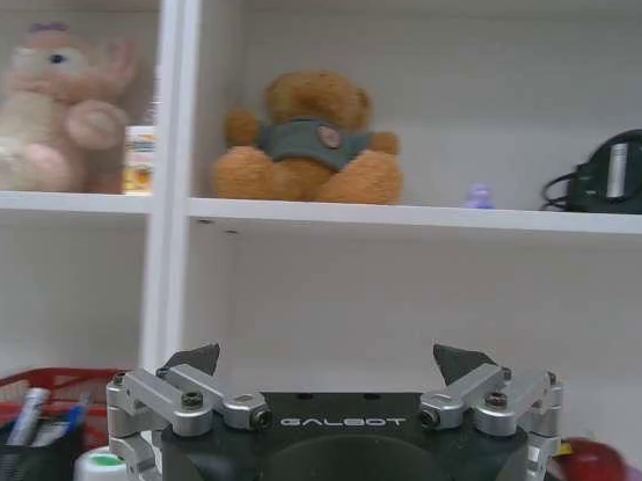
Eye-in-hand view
Query: Hey, which is nearer the camera, pixel (275, 33) or pixel (309, 94)?
Result: pixel (309, 94)
Query: How far is pixel (294, 51) from me, looking through this camera? A rough figure will do.
Result: 69 cm
Query: Looking at this photo, what's the depth of pixel (27, 343)? A rough figure will do.
Result: 67 cm
Query: Depth to pixel (19, 321), please. A rough figure will do.
Result: 67 cm
Query: What's the z-distance of pixel (592, 197) from the camera? A rough figure will do.
Result: 51 cm
Query: Quick one: depth of pixel (102, 291)? A rough figure will do.
Result: 67 cm
